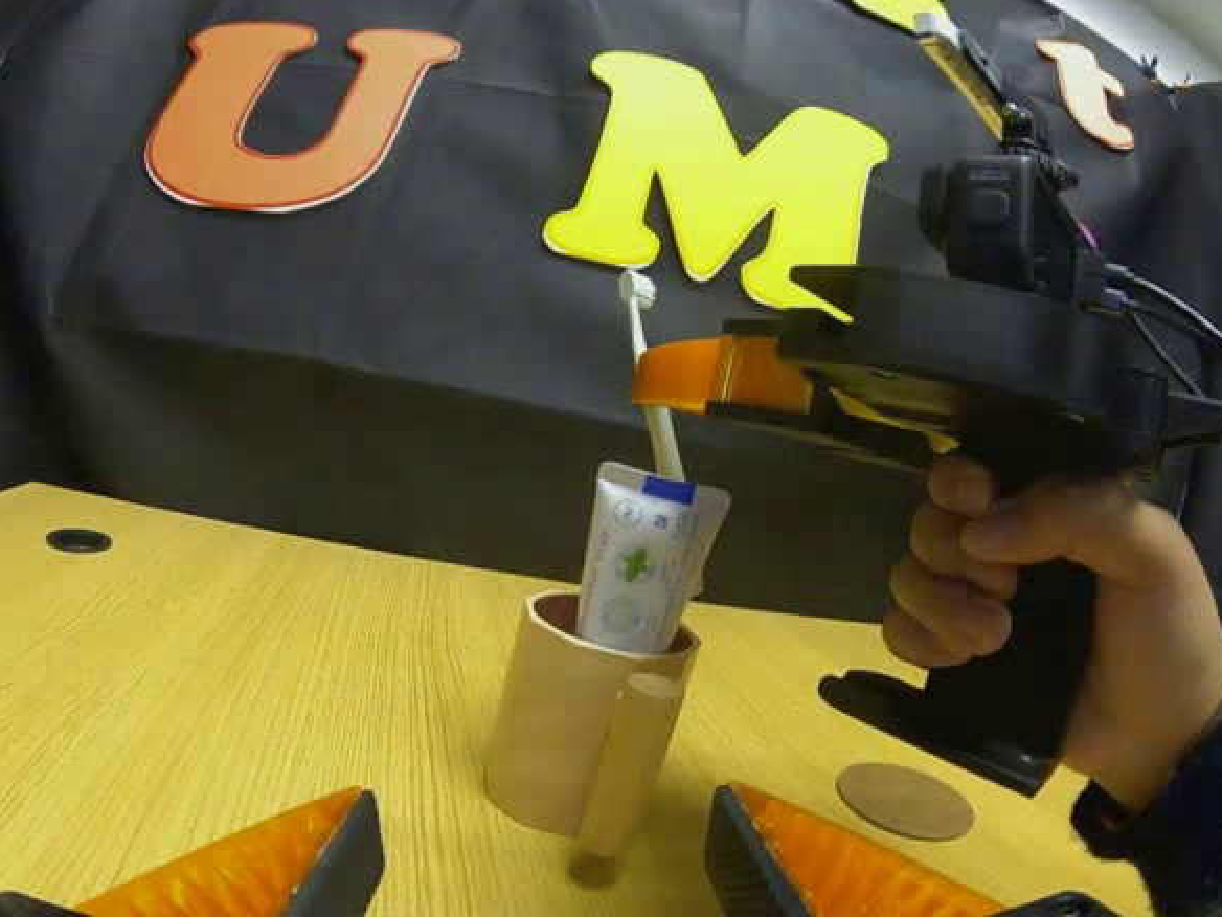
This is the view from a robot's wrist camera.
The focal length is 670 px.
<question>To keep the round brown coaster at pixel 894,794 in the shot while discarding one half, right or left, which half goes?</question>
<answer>left</answer>
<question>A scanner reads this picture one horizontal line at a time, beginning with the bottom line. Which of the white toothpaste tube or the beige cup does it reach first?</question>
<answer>the beige cup</answer>
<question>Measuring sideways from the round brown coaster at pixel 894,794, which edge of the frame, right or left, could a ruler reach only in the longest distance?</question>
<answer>left</answer>
